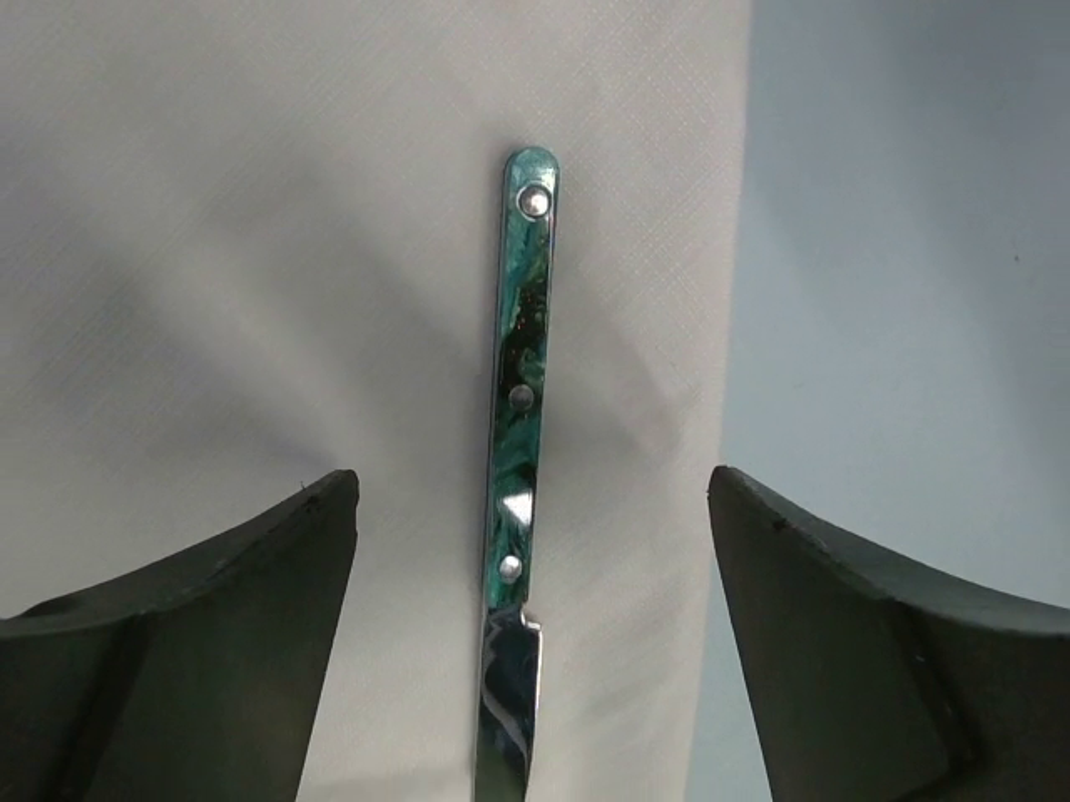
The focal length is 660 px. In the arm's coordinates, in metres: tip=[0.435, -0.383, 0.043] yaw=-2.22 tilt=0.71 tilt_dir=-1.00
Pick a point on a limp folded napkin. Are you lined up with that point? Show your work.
Limp folded napkin: pixel (253, 218)
Spot straight below the gripper: (517, 465)
Offset right in the picture ≈ -0.055 m
Offset up in the picture ≈ 0.059 m
Picture right, in the arm's axes = (cos(yaw), sin(yaw)) = (cos(-2.22), sin(-2.22)) = (-0.605, -0.797)
Picture up, in the arm's axes = (-sin(yaw), cos(yaw)) = (0.797, -0.605)
Move = offset right · picture right + offset up · picture up = -0.055 · (-0.605, -0.797) + 0.059 · (0.797, -0.605) = (0.080, 0.008) m
Goal = tip + move = (0.435, -0.383) + (0.080, 0.008) = (0.515, -0.375) m
Distance to move = √(0.080² + 0.008²) = 0.080 m
Lined up (within 0.02 m)? 0.080 ≥ 0.02, so no
